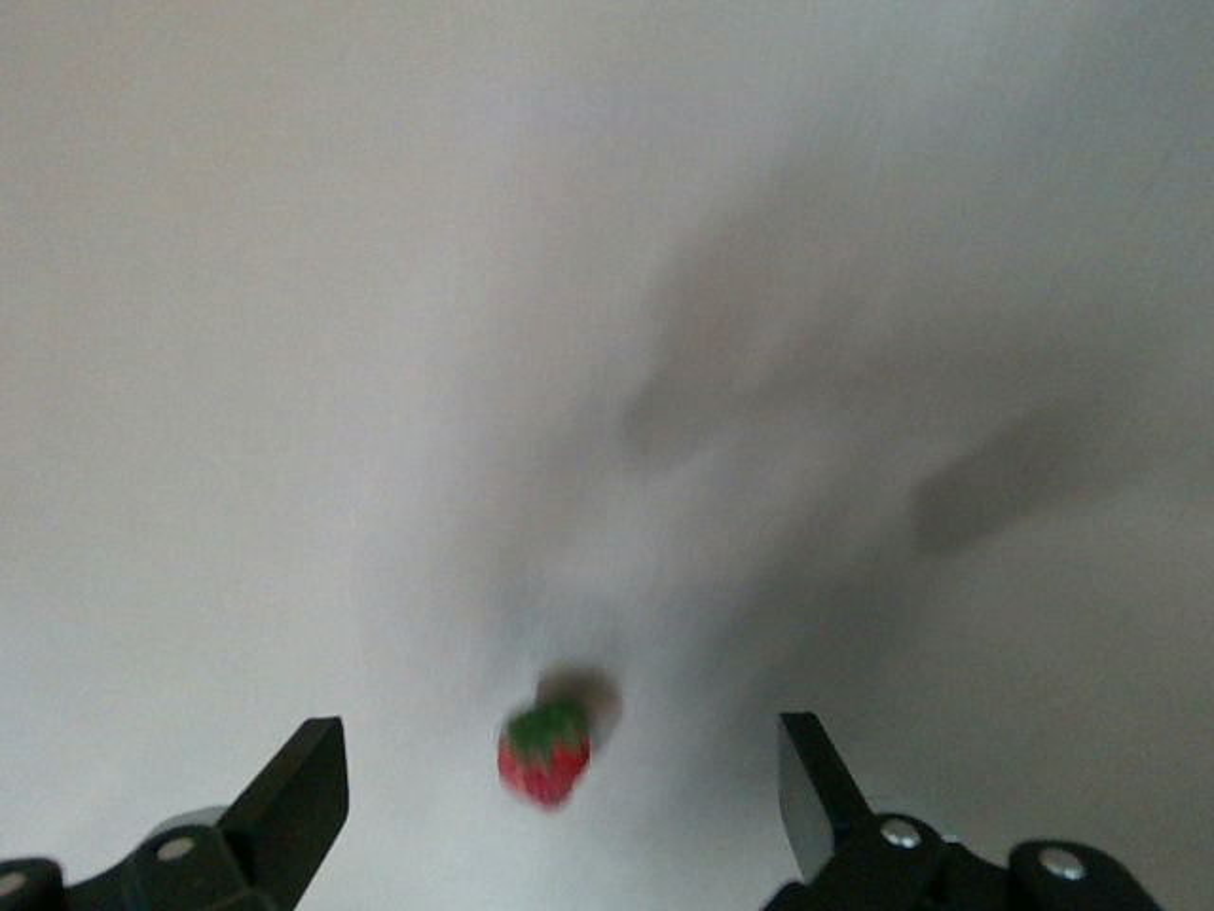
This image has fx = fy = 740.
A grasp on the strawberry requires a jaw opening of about 30 mm.
